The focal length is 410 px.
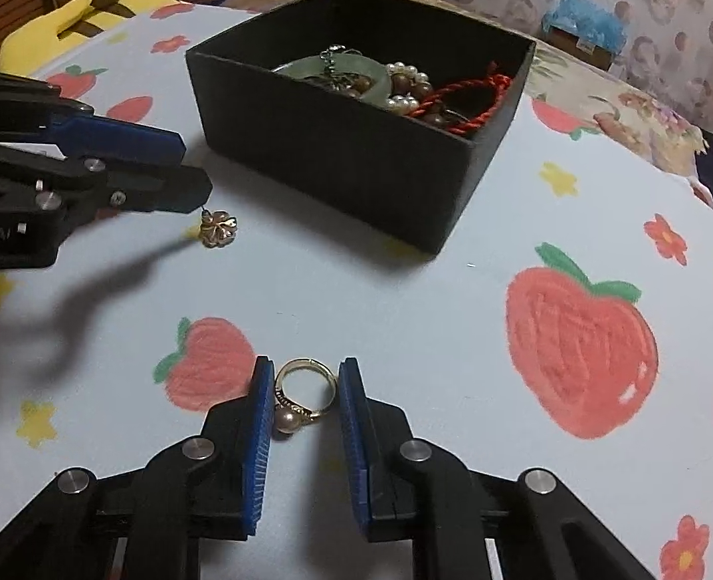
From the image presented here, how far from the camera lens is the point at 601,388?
137mm

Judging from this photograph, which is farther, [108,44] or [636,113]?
[636,113]

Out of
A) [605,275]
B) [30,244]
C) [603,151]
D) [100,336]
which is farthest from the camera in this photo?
[603,151]

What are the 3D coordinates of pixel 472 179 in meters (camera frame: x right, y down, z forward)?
(0.044, -0.041, 0.147)

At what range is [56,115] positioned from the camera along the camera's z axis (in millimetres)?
115

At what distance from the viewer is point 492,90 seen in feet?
0.67

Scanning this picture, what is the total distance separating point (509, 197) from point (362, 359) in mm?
111

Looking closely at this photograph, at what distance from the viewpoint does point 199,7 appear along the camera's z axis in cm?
32.4

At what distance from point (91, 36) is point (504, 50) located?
0.64 m

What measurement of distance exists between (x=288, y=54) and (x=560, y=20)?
1.82 m

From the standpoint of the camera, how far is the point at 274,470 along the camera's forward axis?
0.380 ft

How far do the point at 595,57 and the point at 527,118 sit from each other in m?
1.62

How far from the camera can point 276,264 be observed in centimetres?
15.7

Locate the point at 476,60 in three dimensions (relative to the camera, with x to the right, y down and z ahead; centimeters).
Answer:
(7.2, -12.7, 19.9)

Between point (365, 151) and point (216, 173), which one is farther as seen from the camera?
point (216, 173)

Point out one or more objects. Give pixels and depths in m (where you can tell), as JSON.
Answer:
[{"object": "gold ring", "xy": [301, 390]}, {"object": "flower earring", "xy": [218, 227], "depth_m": 0.162}, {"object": "tablecloth", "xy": [375, 301], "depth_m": 0.151}]

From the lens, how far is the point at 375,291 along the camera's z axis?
15.4 cm

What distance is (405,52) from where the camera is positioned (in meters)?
0.22
